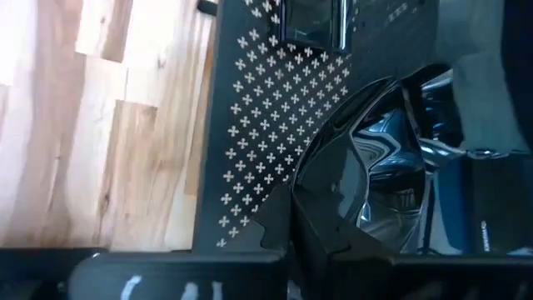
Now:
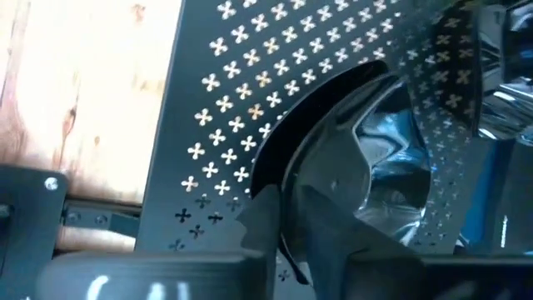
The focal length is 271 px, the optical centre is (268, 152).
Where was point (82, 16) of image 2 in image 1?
[112, 123]
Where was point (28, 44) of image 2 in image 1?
[74, 150]
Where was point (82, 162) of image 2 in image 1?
[116, 235]
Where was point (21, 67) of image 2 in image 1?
[68, 169]
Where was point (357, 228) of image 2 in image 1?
on the gripper
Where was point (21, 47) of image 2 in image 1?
[68, 153]
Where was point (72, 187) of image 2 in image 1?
hidden
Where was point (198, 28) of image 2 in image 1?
[219, 145]
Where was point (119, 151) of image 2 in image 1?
[145, 222]
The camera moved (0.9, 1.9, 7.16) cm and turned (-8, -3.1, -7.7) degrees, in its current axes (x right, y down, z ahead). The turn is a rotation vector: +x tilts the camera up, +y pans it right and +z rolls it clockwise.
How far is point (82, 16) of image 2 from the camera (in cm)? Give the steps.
Same point in image 1: (112, 123)
Lens distortion: small
With the camera's turn undone = (112, 123) rotated by (8, 3.1, 7.7) degrees = (134, 65)
Shift in x = 134 - 82 = 52 px
Pixels from centre = 134 - 268 = -134 px
Depth = (focal length × move right - pixels from centre × move ahead) / shift = (271 × 0.9 - (-134) × 7.16) / 52 = (243.9 - (-959.44)) / 52 = 1203.34 / 52 = 23.1 cm
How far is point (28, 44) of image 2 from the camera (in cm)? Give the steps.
Same point in image 1: (74, 150)
Lens distortion: small
With the camera's turn undone = (74, 150) rotated by (8, 3.1, 7.7) degrees = (97, 88)
Shift in x = 97 - 28 = 69 px
Pixels from centre = 97 - 268 = -171 px
Depth = (focal length × move right - pixels from centre × move ahead) / shift = (271 × 0.9 - (-171) × 7.16) / 69 = (243.9 - (-1224.36)) / 69 = 1468.26 / 69 = 21.3 cm
